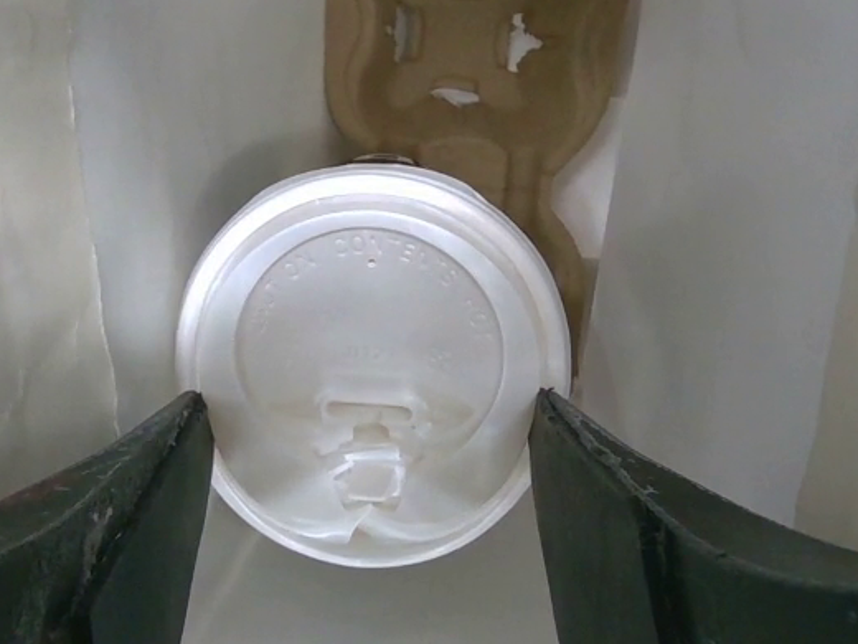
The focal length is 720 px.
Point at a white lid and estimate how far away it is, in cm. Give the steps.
Pixel: (370, 349)
Opposite edges: (316, 172), (438, 556)
Apparent span = √((438 − 316)² + (556 − 172)²) = 403 px
Physical span ≈ 8.7 cm
Distance from the camera = focal length × physical span / apparent span = 720 × 8.7 / 403 = 15.5 cm
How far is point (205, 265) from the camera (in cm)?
13.9
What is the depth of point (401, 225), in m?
0.137
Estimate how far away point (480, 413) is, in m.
0.148
